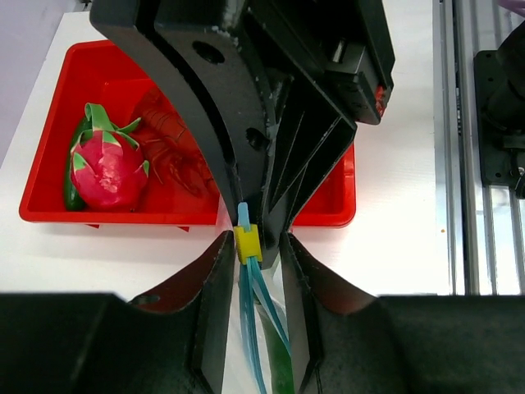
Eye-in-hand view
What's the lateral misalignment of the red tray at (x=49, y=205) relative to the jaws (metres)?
0.303 m to the left
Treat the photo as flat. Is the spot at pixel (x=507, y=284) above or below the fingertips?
Below
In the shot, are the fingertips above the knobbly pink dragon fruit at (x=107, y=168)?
No
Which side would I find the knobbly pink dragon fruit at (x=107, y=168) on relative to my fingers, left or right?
Left
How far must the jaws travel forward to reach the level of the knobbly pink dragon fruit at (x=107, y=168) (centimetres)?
20.9 cm
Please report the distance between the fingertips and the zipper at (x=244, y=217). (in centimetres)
2.5 cm
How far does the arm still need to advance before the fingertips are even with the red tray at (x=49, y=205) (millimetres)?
201 mm
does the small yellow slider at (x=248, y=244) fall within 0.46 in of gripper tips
No
